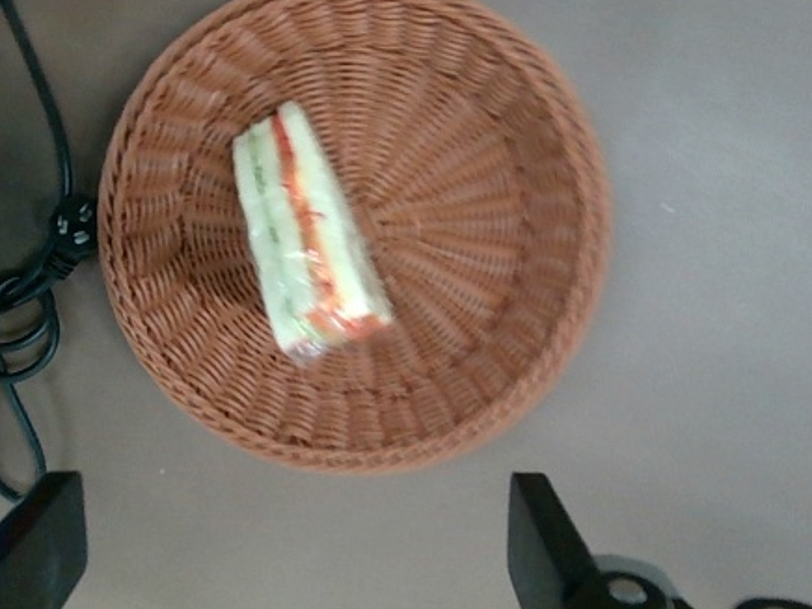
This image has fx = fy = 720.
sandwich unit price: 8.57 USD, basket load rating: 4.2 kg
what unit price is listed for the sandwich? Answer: The sandwich's unit price is listed as 8.57 USD.
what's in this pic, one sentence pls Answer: A wrapped sandwich sits in a wicker basket on a grey surface, with a black cable to the left and dark gripper fingers at the bottom.
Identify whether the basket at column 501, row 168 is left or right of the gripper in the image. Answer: right
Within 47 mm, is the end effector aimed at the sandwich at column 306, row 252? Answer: Yes.
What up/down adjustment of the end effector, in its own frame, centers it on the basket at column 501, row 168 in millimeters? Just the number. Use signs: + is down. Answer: -56
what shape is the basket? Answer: The basket is round.
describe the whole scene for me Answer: A reddish-brown woven basket rests on a plain grey surface with a plastic-wrapped sandwich lying left of its centre. A dark cable with a plug is coiled along the left edge. Two black gripper fingers show at the bottom of the frame.
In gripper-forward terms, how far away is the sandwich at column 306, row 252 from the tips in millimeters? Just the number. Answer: 209
